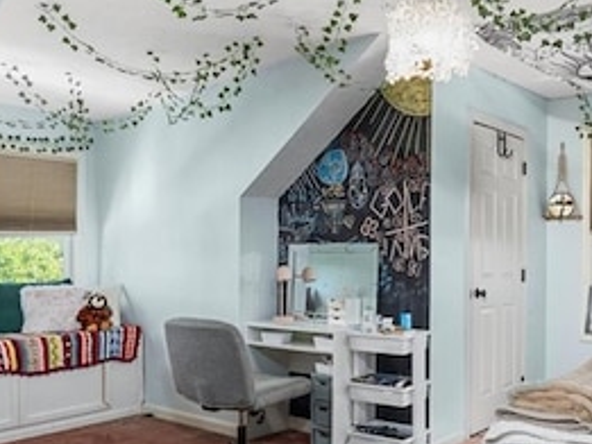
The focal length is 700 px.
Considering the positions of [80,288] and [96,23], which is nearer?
[96,23]

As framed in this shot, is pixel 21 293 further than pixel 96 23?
Yes

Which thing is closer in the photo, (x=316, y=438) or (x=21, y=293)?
(x=316, y=438)

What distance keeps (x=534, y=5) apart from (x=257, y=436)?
3096mm

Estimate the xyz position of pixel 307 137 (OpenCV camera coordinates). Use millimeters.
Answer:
(95, -528, 4446)

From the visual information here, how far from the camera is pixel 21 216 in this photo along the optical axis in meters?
5.78

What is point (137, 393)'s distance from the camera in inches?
212

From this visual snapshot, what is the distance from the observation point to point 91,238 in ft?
19.8

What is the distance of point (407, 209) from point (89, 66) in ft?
7.02

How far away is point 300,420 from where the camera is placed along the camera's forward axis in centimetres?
472

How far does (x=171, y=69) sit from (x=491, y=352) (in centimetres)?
273

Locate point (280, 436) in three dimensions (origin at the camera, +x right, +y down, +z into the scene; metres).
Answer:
(-0.08, 1.41, 4.62)

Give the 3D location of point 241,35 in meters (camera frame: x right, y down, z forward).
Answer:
(-0.27, -1.02, 3.96)

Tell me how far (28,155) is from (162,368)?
1976mm

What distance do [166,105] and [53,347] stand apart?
5.96 feet

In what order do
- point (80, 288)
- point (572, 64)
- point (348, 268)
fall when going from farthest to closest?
point (80, 288)
point (348, 268)
point (572, 64)

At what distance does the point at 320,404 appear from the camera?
13.4 ft

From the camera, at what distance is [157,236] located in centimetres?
541

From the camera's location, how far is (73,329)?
530 cm

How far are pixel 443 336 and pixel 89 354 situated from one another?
2512mm

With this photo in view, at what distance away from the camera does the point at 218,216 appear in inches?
192

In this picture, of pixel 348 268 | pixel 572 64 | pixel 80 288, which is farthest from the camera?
pixel 80 288

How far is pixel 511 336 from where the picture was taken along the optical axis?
4680 millimetres
